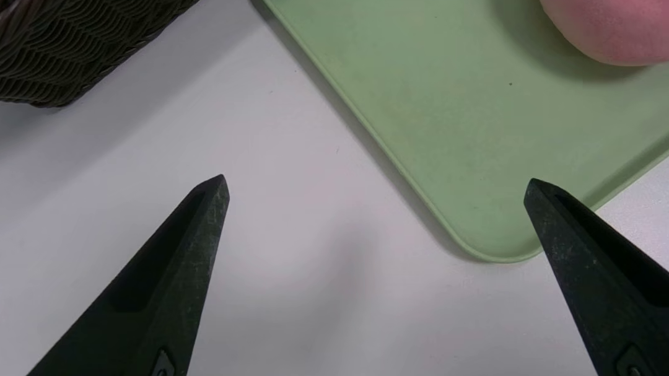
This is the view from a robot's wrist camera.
what depth is the surface at (0, 155) at
The depth is 29.7 cm.
For this image, determine the depth of the surface at (122, 349).
I'd estimate 6.5 cm.
So how far away from us is the surface at (77, 279) in this picture?
It's about 26.9 cm away.
So how far away from us is the surface at (21, 57) in this picture?
21.6 cm, roughly.
Depth-wise, which is further back, the surface at (157, 106) or the surface at (594, 342)?
The surface at (157, 106) sits farther back.
